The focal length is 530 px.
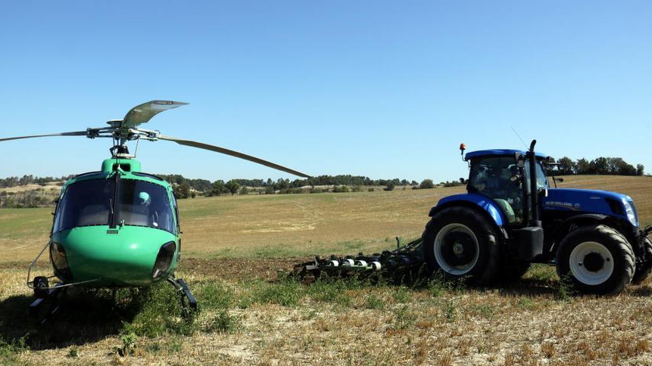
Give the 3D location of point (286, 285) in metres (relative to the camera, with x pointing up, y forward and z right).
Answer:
(-1.69, 8.67, -0.65)

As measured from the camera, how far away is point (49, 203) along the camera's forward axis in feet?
209

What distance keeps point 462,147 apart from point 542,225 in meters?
1.85

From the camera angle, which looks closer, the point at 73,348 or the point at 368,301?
the point at 73,348

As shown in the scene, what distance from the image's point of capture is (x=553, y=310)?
267 inches

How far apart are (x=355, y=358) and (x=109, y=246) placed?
276cm

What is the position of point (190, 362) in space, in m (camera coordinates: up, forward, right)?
(-1.69, 4.93, -1.27)

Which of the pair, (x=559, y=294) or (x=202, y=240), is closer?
(x=559, y=294)

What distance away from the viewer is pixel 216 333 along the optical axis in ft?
19.8

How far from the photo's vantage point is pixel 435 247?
9075 millimetres

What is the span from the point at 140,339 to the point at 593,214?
21.8 ft

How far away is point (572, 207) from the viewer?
8381 millimetres

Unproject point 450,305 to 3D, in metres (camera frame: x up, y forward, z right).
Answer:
(-1.60, 6.89, 1.63)

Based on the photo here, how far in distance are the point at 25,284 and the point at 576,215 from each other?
926cm

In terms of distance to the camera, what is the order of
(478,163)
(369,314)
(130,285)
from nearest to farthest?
(130,285) → (369,314) → (478,163)

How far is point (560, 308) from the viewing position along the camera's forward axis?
688 centimetres

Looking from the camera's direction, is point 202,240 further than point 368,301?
Yes

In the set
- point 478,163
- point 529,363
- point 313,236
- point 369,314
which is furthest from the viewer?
point 313,236

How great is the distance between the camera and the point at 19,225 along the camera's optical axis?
38941 millimetres

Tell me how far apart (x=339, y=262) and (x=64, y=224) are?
15.5 ft

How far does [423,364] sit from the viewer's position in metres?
4.81

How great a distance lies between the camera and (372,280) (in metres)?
8.94

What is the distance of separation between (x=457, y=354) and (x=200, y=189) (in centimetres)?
7566
